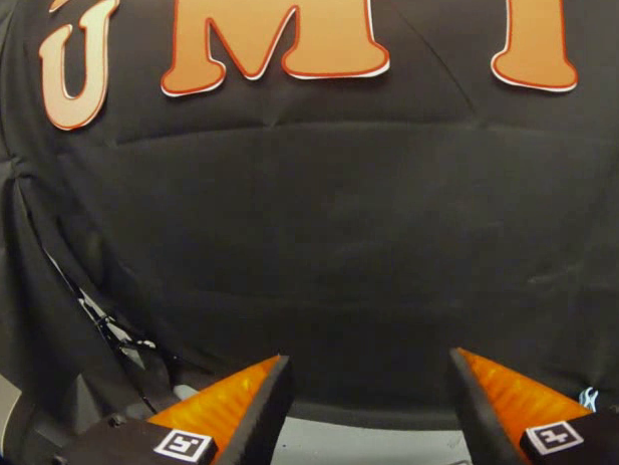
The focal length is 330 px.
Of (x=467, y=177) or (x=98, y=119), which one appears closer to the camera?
(x=467, y=177)

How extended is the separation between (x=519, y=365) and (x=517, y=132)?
0.710 m

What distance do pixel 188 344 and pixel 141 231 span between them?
1.596 feet

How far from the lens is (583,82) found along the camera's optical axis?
35.0 centimetres

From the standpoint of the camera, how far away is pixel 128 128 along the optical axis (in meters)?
0.569

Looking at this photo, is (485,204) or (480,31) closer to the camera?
(480,31)

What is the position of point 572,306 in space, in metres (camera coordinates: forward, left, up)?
(0.562, -0.593, -0.202)

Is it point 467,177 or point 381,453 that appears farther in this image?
point 381,453

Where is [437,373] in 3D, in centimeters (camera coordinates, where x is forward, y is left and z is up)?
(75.7, -32.7, -43.6)

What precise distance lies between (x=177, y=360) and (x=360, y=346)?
2.639 feet

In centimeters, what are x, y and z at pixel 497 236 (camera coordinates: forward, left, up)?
(52.0, -33.3, -0.8)

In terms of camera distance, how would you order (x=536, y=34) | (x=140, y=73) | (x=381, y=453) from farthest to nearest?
(x=381, y=453) → (x=140, y=73) → (x=536, y=34)

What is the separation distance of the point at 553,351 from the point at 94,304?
1.421 metres

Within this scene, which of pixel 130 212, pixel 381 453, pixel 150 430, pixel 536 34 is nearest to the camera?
pixel 150 430

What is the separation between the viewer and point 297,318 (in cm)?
74.3

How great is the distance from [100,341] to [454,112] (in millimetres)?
1205

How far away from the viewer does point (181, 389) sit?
122.5 cm

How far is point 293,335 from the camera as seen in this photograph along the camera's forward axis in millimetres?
784

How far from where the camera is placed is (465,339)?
672 millimetres

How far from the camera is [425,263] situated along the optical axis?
0.581 meters

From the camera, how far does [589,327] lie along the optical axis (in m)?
0.580

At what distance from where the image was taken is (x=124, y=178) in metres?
0.641

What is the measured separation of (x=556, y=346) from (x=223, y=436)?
35.79 inches
